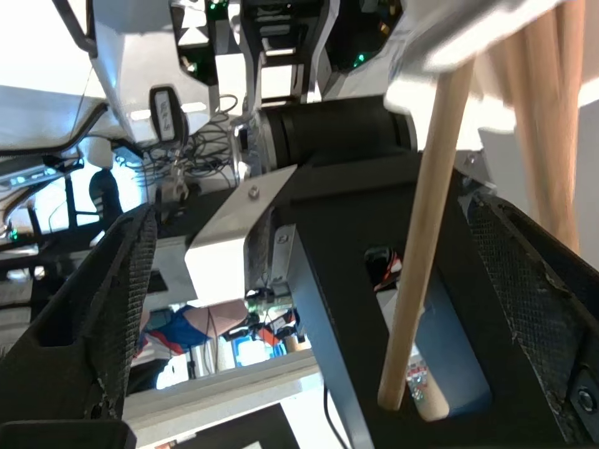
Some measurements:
Q1. Who's closer to the camera, the point at (362, 172) or the point at (200, 107)? Return JSON.
A1. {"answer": "point at (362, 172)"}

Q2. In this picture, how far from the camera is the point at (347, 188)? [m] Return JSON.
A2. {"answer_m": 0.377}

Q3. Please report the distance between the lens and the point at (375, 45). [m] Return JSON.
A3. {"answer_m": 0.660}

Q4. Which is the far one, the point at (202, 332) or the point at (323, 242)? Return JSON.
A4. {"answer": "point at (202, 332)"}

Q5. Depth to the point at (92, 186), please. [m] Return JSON.
A5. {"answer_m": 1.359}

